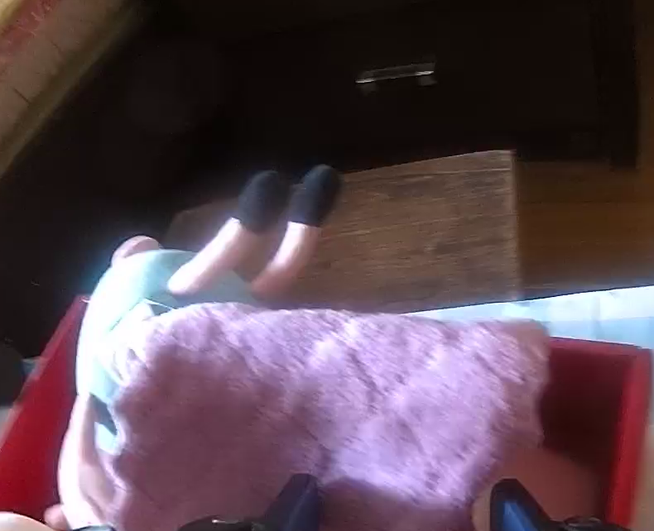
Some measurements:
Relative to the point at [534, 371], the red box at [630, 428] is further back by 1.1 in.
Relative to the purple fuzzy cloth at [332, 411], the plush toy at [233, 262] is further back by 1.6 in.
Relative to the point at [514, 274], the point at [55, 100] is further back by 10.9 in.
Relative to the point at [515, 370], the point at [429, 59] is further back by 20.4 in.
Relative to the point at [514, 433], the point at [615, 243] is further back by 19.0 in.
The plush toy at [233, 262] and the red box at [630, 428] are 5.3 in apart.
